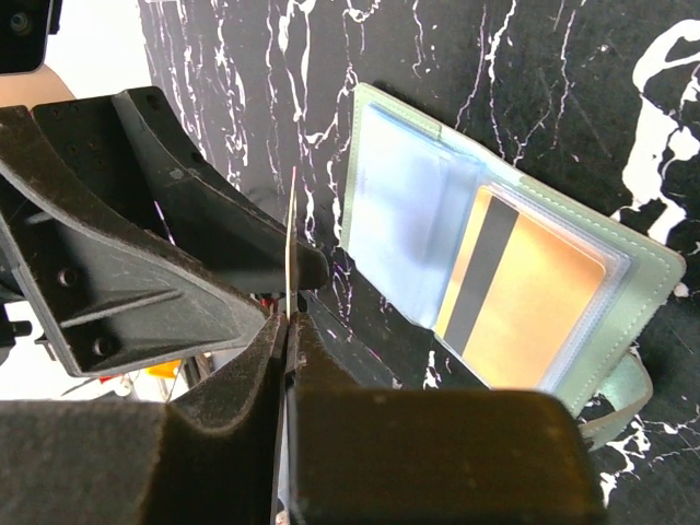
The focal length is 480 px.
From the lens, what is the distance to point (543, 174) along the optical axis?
0.574 ft

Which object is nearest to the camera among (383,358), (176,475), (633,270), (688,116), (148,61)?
(176,475)

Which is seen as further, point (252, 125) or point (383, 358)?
point (252, 125)

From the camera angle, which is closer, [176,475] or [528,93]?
[176,475]

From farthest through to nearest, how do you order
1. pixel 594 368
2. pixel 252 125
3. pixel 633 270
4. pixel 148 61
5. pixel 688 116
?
1. pixel 148 61
2. pixel 252 125
3. pixel 594 368
4. pixel 633 270
5. pixel 688 116

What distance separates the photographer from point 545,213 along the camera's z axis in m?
0.170

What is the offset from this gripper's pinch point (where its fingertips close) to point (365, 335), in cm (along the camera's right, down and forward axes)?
(3.0, 3.0, 17.6)

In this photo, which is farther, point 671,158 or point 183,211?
point 183,211

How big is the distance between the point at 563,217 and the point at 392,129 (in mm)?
90

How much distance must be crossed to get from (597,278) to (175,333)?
0.147 m

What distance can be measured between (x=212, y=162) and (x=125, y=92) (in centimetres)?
28.4

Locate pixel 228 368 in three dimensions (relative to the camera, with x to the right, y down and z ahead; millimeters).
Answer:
(-24, 21, 92)

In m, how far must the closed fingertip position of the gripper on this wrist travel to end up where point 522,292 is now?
0.095

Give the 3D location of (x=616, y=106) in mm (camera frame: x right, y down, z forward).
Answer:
(79, -46, 147)

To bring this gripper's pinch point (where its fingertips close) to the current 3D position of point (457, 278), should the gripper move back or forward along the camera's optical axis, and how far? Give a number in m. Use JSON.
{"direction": "forward", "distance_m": 0.068}

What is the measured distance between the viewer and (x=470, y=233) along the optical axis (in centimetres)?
20.0

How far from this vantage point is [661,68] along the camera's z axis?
0.135 meters

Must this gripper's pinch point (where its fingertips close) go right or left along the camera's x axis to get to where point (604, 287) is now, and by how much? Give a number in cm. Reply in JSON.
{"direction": "right", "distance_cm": 10.2}

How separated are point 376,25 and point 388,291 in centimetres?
13.4

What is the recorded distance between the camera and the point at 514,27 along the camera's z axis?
0.165 meters

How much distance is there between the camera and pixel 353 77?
0.803 feet

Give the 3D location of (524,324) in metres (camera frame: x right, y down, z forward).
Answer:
(0.068, 0.024, 0.192)

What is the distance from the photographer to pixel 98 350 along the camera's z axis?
0.558 feet

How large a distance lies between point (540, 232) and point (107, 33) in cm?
57.3

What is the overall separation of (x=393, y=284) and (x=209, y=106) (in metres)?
0.277

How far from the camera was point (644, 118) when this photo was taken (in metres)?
0.142

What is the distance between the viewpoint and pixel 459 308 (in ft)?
0.722
